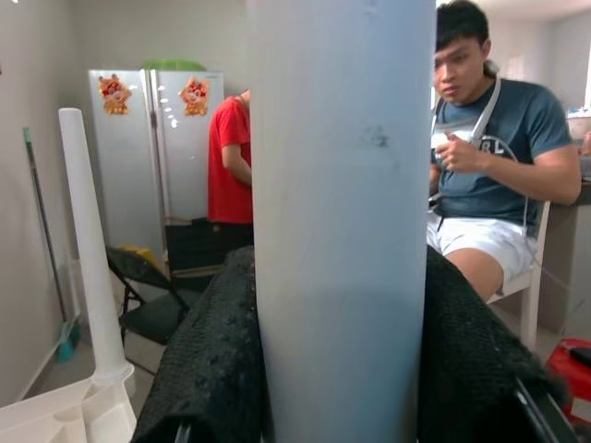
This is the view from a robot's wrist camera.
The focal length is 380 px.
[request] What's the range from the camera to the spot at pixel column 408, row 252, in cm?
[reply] 6.3 cm.
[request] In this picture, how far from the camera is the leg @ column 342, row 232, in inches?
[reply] 2.4 in.
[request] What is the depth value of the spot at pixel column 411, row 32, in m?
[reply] 0.059 m.
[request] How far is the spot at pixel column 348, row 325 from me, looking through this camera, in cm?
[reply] 6.1 cm.
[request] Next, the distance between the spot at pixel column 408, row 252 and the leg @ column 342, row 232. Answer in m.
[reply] 0.012 m.
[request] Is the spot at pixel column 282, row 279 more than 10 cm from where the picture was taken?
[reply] No.
